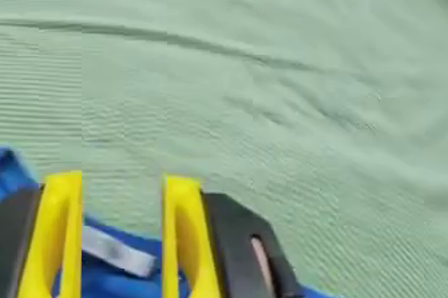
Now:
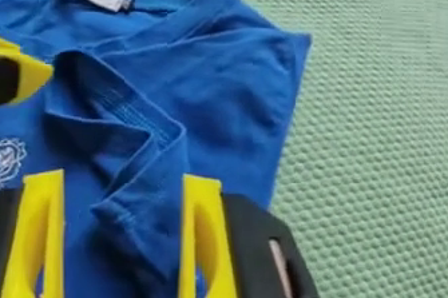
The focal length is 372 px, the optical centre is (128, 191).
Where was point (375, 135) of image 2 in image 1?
out of view
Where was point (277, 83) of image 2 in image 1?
out of view
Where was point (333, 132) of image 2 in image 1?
out of view
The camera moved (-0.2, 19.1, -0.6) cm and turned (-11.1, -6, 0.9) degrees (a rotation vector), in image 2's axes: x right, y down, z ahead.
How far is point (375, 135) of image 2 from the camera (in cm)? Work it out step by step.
Same point in image 1: out of view, so can't triangulate
Estimated depth: about 21.3 cm
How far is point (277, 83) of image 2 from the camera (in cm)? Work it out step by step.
Same point in image 1: out of view, so can't triangulate
Estimated depth: about 21.5 cm
